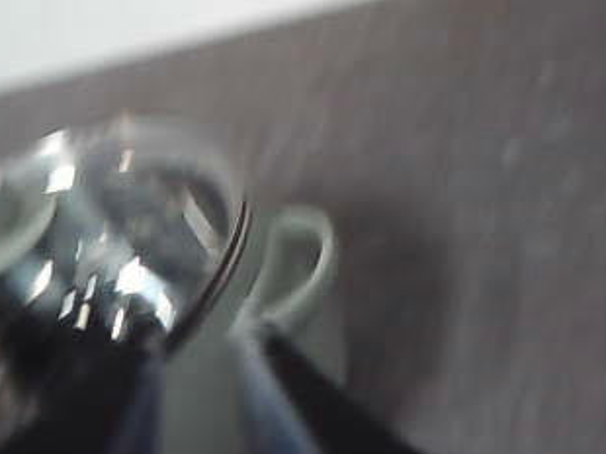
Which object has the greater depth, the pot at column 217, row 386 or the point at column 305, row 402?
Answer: The pot at column 217, row 386
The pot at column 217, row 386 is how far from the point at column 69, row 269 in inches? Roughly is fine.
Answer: 7 inches
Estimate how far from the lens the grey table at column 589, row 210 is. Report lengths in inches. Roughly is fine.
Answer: 20 inches
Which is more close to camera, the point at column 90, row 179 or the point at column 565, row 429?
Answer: The point at column 565, row 429
